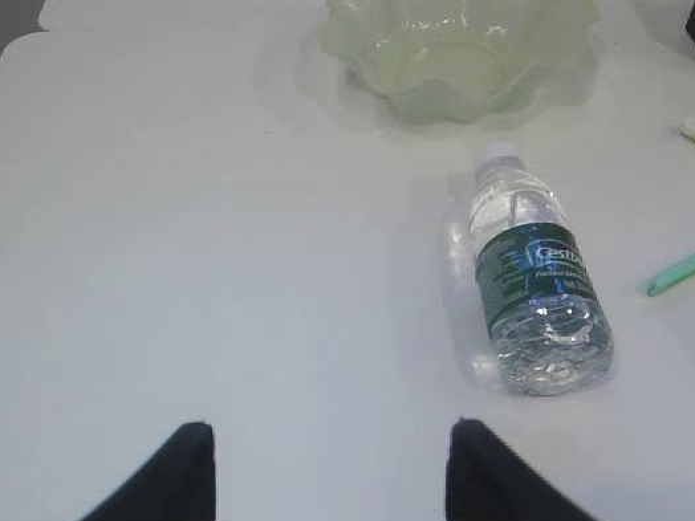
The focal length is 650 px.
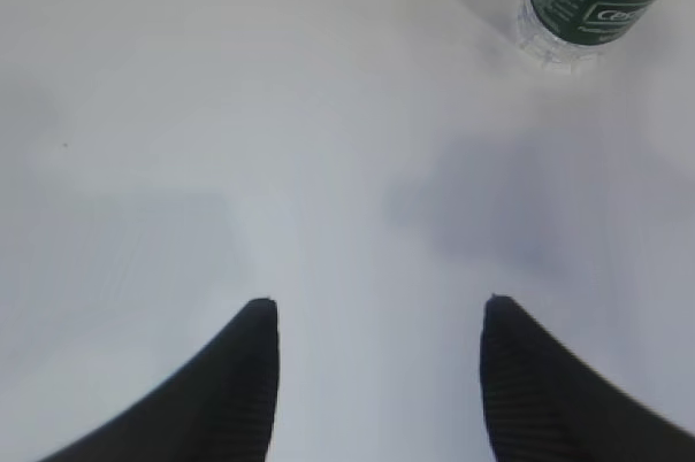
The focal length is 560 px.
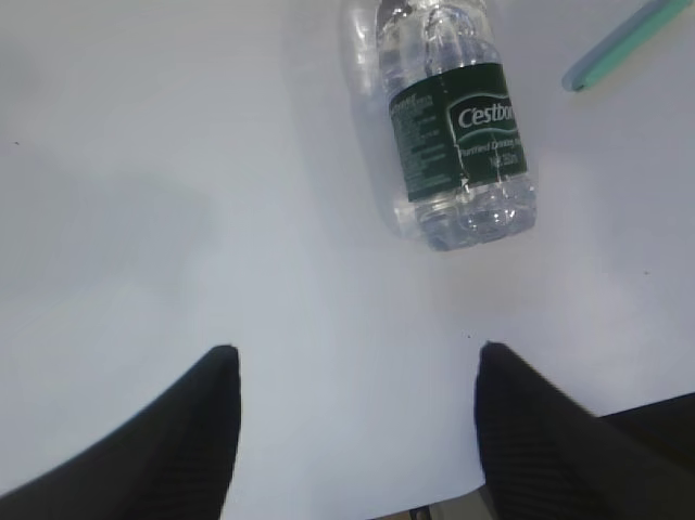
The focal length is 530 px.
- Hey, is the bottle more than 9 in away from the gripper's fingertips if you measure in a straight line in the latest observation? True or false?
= False.
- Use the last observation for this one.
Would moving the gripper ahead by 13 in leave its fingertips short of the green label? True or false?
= False.
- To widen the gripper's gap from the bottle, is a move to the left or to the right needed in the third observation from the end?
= left
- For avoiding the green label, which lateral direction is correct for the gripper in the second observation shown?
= left
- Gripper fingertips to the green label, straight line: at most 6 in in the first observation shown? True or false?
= False.
